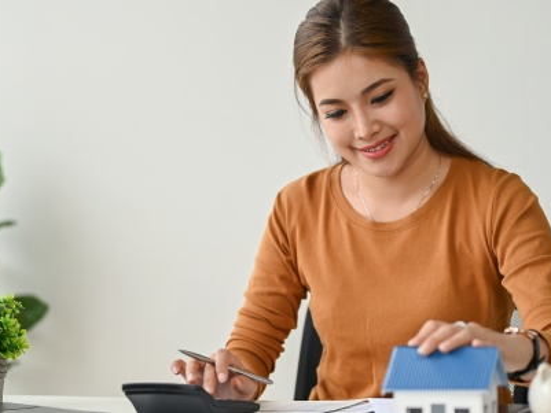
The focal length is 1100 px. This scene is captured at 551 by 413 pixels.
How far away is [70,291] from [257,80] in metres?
0.97

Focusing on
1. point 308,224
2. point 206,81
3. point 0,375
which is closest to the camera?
point 0,375

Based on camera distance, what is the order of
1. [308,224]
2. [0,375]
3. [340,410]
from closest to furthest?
[340,410] → [0,375] → [308,224]

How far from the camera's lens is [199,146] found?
363cm

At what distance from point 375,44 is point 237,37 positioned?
6.04 feet

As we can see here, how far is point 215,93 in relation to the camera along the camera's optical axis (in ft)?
11.9

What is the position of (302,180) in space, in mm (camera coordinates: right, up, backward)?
(53, 50, -2124)

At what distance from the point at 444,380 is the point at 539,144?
2212 millimetres

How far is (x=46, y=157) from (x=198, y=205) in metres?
0.59

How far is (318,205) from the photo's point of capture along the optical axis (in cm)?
208

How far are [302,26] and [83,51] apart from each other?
1992 mm

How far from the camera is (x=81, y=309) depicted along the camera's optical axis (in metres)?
3.76

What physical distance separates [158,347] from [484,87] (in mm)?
1366

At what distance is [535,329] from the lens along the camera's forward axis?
1.62 m

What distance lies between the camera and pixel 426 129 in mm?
2020

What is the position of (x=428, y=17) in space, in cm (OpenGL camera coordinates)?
(47, 58, -337)

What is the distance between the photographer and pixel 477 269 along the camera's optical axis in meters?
1.90

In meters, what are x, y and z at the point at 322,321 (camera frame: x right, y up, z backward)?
(0.09, -0.21, -2.02)

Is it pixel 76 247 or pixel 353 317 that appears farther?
pixel 76 247

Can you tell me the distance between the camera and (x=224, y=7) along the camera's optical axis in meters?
3.60

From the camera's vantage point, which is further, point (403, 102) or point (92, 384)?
point (92, 384)

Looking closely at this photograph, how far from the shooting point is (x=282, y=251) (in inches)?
81.5
